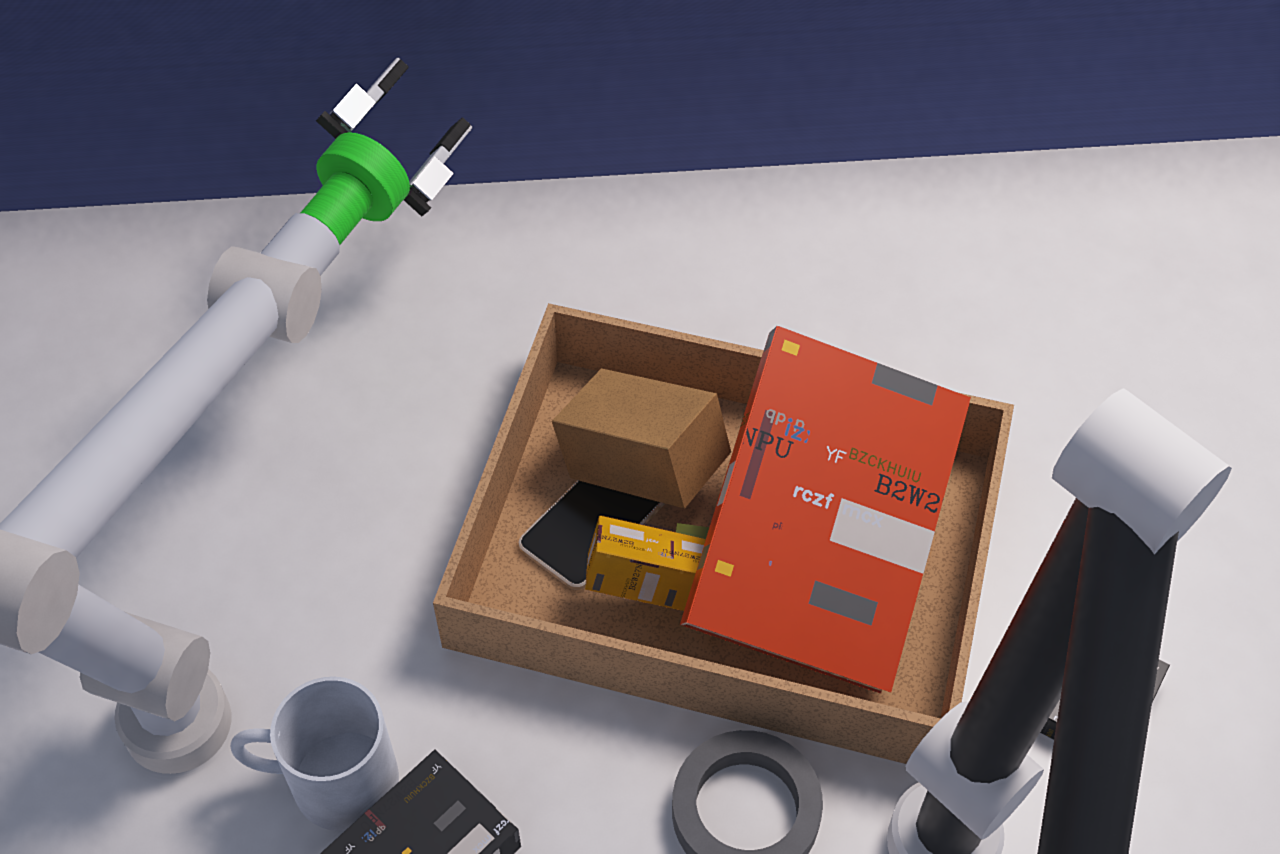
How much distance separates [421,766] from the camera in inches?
48.50

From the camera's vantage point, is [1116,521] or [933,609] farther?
[933,609]

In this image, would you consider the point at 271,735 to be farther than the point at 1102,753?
Yes

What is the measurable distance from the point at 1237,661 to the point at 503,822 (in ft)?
1.945

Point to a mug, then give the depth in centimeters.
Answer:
(327,746), 127.6 centimeters

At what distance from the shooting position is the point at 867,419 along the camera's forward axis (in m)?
1.298

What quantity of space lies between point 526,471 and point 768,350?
0.250 metres

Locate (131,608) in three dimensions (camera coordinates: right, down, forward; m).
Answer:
(-0.410, 0.146, 1.347)

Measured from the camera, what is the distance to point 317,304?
135.0cm

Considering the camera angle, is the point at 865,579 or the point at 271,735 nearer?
the point at 271,735

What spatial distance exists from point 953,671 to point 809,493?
0.567 ft

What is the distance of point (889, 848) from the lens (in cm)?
122.8

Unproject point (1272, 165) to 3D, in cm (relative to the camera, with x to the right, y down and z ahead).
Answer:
(61.5, -25.4, 162.4)

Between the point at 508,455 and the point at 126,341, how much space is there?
15.22 inches

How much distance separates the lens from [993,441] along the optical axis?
140.7 centimetres

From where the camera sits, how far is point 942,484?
1301 mm

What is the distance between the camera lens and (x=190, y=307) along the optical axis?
1.520m

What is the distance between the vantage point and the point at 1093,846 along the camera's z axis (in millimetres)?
882
